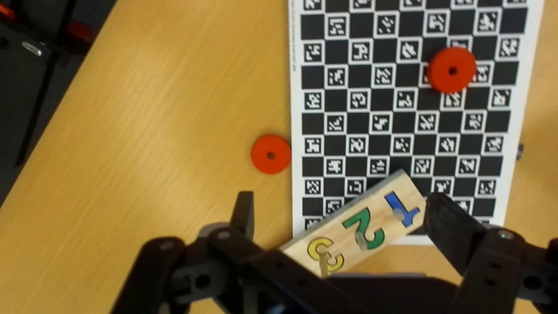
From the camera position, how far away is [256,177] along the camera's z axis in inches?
12.15

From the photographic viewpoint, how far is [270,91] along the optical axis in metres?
0.287

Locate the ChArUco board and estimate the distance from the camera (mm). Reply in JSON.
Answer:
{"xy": [405, 122], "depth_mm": 283}

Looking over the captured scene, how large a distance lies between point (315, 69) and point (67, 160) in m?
0.245

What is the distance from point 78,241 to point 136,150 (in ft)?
0.389

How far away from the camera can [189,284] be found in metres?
0.110

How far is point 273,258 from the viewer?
9.4 cm

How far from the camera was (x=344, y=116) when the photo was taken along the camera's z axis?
0.284 meters

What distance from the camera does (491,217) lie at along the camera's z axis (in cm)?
30.2

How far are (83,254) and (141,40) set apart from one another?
223mm

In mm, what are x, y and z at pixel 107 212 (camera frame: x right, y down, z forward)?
(-171, 53, 317)

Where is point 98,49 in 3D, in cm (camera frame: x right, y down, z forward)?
(-15.6, -9.4, 27.4)

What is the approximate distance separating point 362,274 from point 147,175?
0.241 meters

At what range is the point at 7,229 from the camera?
32.1cm

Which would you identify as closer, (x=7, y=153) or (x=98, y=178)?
(x=98, y=178)

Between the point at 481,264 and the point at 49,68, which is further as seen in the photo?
the point at 49,68

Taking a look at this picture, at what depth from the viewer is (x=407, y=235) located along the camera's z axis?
311mm
